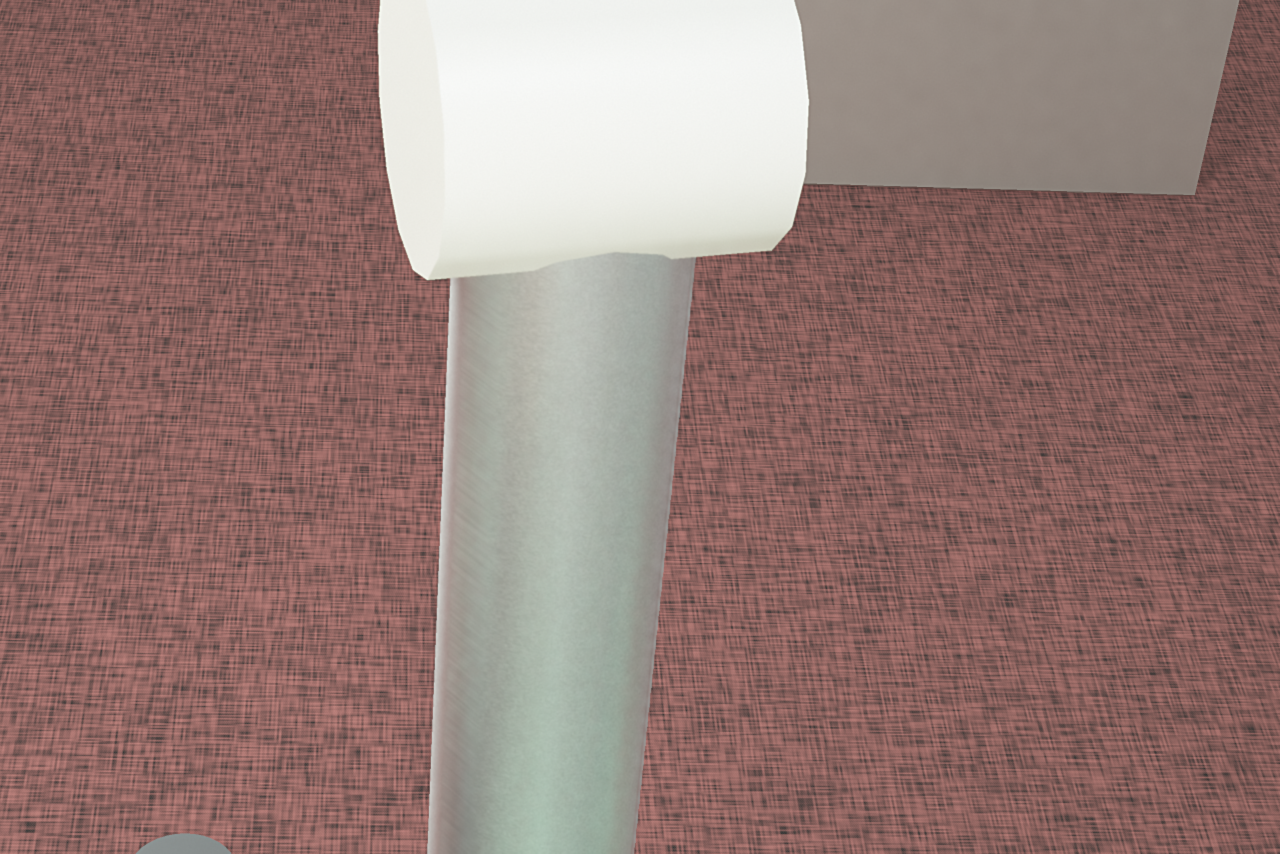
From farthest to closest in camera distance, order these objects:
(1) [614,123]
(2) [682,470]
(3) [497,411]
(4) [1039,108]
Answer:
(4) [1039,108]
(2) [682,470]
(3) [497,411]
(1) [614,123]

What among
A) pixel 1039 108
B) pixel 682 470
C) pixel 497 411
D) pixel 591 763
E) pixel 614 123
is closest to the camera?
pixel 614 123

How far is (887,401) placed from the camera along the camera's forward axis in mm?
2536

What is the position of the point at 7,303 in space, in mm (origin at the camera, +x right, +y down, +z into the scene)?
(-594, -116, 2556)

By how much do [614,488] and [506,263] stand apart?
7.5cm

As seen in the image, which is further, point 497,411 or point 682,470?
point 682,470

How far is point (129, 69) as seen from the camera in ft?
9.604

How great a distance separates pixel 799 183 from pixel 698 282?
6.760 feet

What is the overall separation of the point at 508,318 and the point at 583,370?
22mm

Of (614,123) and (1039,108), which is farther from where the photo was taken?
(1039,108)

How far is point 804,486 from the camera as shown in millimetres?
2421

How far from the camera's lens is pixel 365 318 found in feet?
8.468

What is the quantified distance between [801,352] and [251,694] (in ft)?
2.289

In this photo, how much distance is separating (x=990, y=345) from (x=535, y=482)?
6.550 feet

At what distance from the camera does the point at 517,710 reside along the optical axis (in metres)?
0.707

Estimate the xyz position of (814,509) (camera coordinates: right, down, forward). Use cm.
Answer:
(15.4, 7.3, 239.5)

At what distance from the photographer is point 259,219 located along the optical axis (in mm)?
2707

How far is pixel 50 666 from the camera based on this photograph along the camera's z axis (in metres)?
2.157

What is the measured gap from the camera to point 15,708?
2.115 metres

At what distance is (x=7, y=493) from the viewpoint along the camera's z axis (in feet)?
7.638

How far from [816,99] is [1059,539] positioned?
611mm

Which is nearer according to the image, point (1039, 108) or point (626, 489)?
point (626, 489)

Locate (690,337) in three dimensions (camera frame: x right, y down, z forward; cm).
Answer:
(4.8, -8.5, 259.6)
